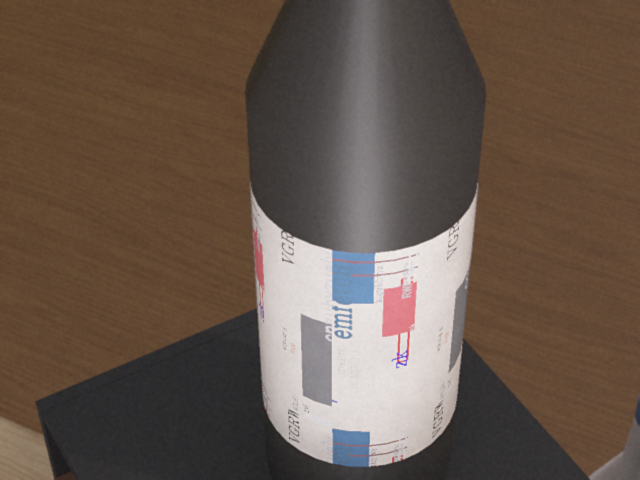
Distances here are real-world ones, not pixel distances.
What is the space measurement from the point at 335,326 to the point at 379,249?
0.039m

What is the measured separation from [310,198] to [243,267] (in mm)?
1813

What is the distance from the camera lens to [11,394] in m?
2.014

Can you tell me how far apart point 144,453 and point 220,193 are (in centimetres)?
181.5

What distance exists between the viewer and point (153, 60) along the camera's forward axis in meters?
2.642

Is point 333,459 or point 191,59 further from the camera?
point 191,59

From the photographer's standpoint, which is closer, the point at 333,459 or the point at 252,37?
the point at 333,459

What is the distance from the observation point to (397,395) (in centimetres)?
46.4

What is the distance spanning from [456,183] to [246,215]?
1903 mm

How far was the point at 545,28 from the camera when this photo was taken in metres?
2.712

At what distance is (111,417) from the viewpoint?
21.96 inches

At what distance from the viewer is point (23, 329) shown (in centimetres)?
211.2

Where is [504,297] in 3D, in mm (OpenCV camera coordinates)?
(302, 94, 2155)

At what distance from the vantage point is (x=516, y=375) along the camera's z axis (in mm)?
2034

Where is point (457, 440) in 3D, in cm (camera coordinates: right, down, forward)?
(5.7, 8.3, 54.8)

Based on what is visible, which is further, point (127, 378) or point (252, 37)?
point (252, 37)

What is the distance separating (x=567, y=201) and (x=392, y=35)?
199.2cm

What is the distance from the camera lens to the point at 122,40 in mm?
2693

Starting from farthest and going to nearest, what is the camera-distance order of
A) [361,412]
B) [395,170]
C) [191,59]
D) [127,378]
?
[191,59] > [127,378] > [361,412] > [395,170]

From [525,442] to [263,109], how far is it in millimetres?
217

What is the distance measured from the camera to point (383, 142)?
38.7 cm

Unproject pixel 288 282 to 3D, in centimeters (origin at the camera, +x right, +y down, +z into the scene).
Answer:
(-1.0, 1.4, 43.6)

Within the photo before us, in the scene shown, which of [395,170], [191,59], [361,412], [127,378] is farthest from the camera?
[191,59]
